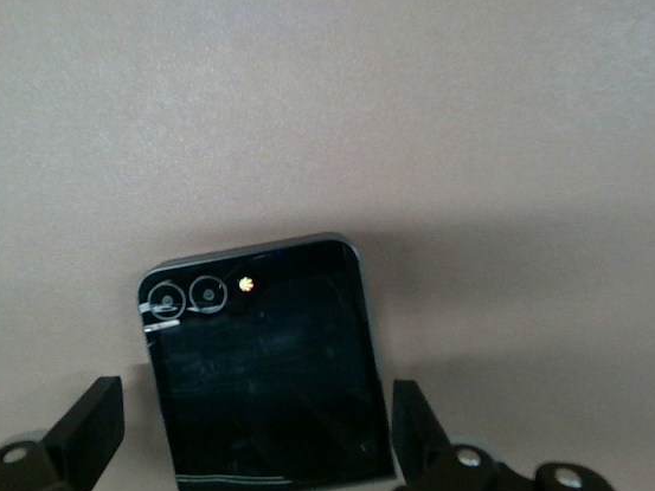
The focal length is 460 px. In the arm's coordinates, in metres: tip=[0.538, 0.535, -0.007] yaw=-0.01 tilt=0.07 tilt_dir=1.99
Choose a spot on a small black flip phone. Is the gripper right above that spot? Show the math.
Small black flip phone: at (263, 369)
Going straight down, the gripper lands at: (261, 390)
Offset right in the image ≈ 0.003 m
Offset up in the image ≈ 0.016 m
Image right, in the arm's axes = (cos(yaw), sin(yaw)) = (cos(-0.01), sin(-0.01)) = (1.000, -0.010)
Image up, in the arm's axes = (-sin(yaw), cos(yaw)) = (0.010, 1.000)
Move = offset right * image right + offset up * image up = 0.003 * (1.000, -0.010) + 0.016 * (0.010, 1.000) = (0.003, 0.016) m
New position = tip + move = (0.538, 0.535) + (0.003, 0.016) = (0.541, 0.551) m
Length of the move = sqrt(0.003^2 + 0.016^2) = 0.016 m
Lined up (within 0.02 m)? 0.016 < 0.02, so yes
